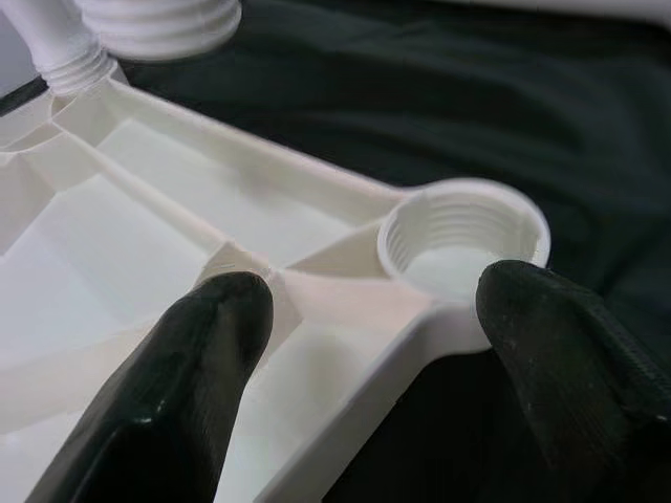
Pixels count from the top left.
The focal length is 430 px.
- the spot at (497,333) or the spot at (189,350) in front: the spot at (189,350)
- the spot at (199,296) or the spot at (99,92) in front: the spot at (199,296)
- the spot at (208,432) or the spot at (502,292) in front: the spot at (208,432)
